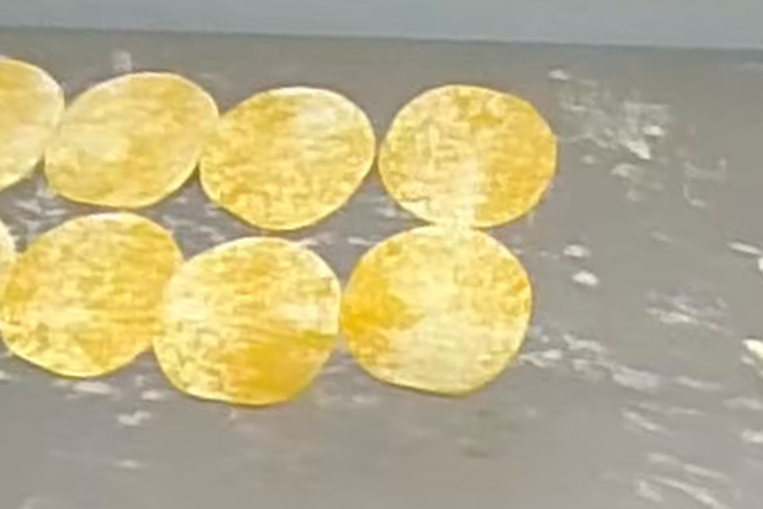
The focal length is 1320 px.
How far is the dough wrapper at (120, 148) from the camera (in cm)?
66.0
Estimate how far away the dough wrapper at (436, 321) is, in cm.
58.7
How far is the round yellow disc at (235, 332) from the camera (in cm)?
58.9
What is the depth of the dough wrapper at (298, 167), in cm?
64.8
